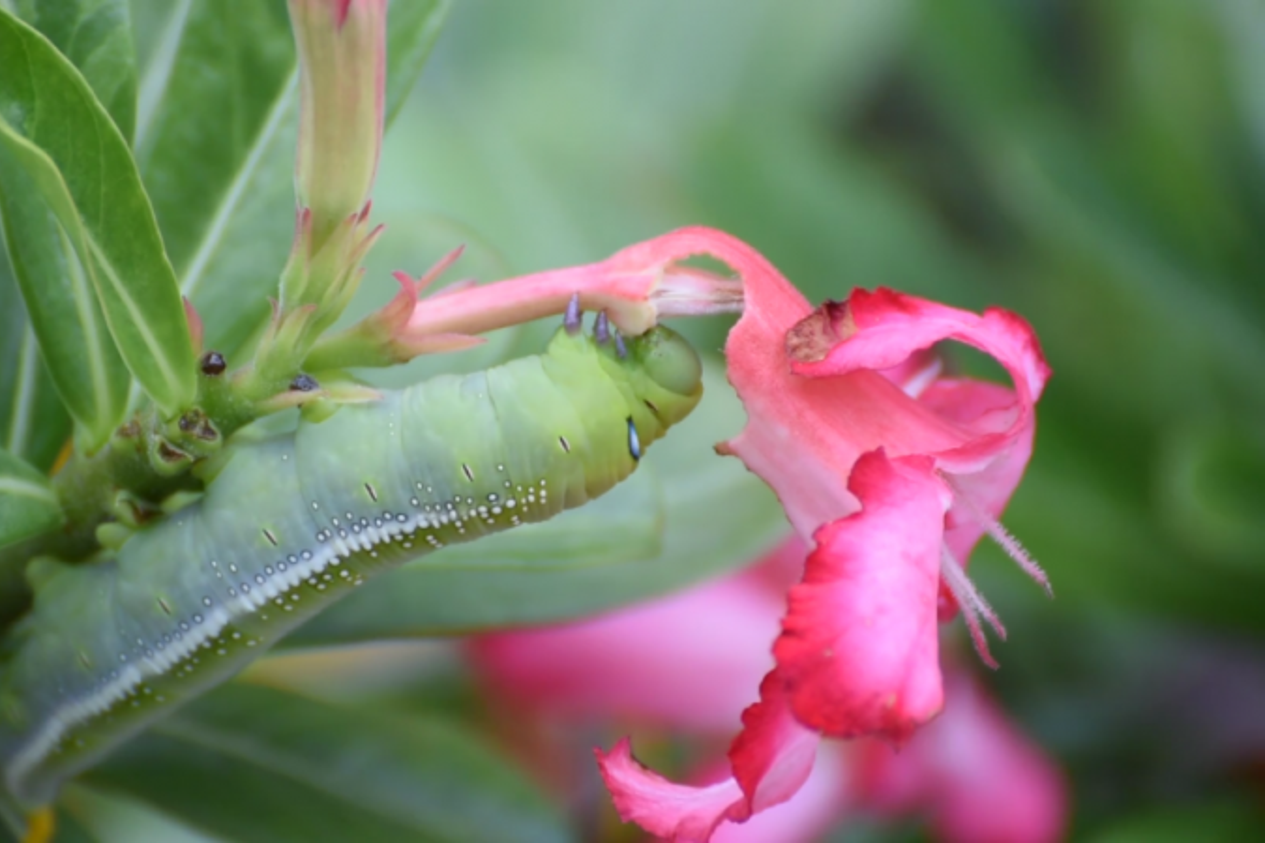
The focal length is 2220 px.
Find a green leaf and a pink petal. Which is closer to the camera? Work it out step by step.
Green leaf: at (585, 547), depth ≈ 18.9 cm
Pink petal: at (645, 658), depth ≈ 24.2 cm
Comparison: 18.9 < 24.2
Closer: green leaf
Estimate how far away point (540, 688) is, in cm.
23.9
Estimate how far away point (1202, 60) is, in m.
0.30
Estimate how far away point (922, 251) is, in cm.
30.4
